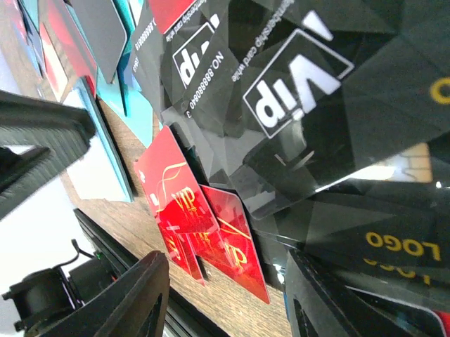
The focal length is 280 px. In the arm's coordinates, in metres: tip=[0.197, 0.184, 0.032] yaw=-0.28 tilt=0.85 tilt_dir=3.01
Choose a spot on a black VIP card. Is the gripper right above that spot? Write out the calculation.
Black VIP card: pixel (282, 64)
Where the gripper would land: (262, 242)
Gap right in the image ≈ 0.004 m
Gap up in the image ≈ 0.067 m
Image right, in the arm's axes = (cos(yaw), sin(yaw)) = (cos(-0.28), sin(-0.28)) = (0.961, -0.276)
Image up, in the arm's axes = (-sin(yaw), cos(yaw)) = (0.276, 0.961)
Move = gap right * image right + gap up * image up = 0.004 * (0.961, -0.276) + 0.067 * (0.276, 0.961) = (0.022, 0.063) m
Goal = tip + move = (0.197, 0.184) + (0.022, 0.063) = (0.219, 0.247) m
Distance to move = sqrt(0.022^2 + 0.063^2) = 0.067 m
Lined up (within 0.02 m)? 0.067 >= 0.02, so no
